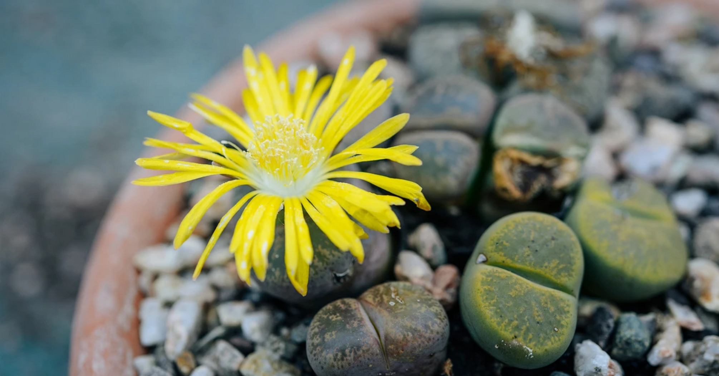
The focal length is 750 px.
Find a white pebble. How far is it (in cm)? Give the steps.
Pixel: (182, 326)
Edge pixels: (171, 358), (192, 300)
Span in the image = sqrt((192 - 171)^2 + (358 - 300)^2) = 62 px
Actual span ≈ 1.2 cm
Distance from the camera = focal length * actual span / span in the image = 750 * 1.2 / 62 = 14.5 cm
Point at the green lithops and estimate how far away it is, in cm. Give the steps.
Pixel: (523, 289)
Edge pixels: (514, 366), (533, 212)
Span in the image = sqrt((533 - 514)^2 + (366 - 212)^2) = 155 px
Actual span ≈ 2.6 cm
Distance from the camera = focal length * actual span / span in the image = 750 * 2.6 / 155 = 12.6 cm
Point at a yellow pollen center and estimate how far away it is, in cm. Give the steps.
Pixel: (282, 152)
Edge pixels: (282, 194), (284, 117)
Span in the image = sqrt((284 - 282)^2 + (194 - 117)^2) = 77 px
Actual span ≈ 1.4 cm
Distance from the camera = focal length * actual span / span in the image = 750 * 1.4 / 77 = 13.6 cm
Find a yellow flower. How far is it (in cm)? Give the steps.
Pixel: (290, 163)
Edge pixels: (135, 183), (415, 146)
Span in the image = sqrt((415 - 135)^2 + (183 - 146)^2) = 282 px
Actual span ≈ 5.0 cm
Distance from the camera = focal length * actual span / span in the image = 750 * 5.0 / 282 = 13.3 cm
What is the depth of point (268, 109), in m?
0.142
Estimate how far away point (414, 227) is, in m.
0.152
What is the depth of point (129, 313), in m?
0.152
